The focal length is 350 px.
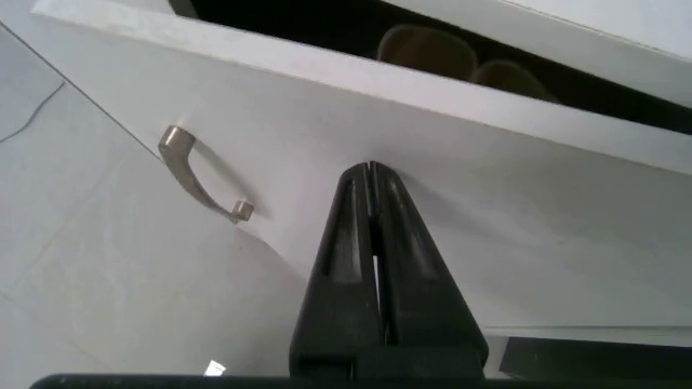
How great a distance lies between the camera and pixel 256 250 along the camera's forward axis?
0.982 m

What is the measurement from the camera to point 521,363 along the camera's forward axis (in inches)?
31.13

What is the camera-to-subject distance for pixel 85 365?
0.886 meters

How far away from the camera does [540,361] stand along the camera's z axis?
2.413 feet
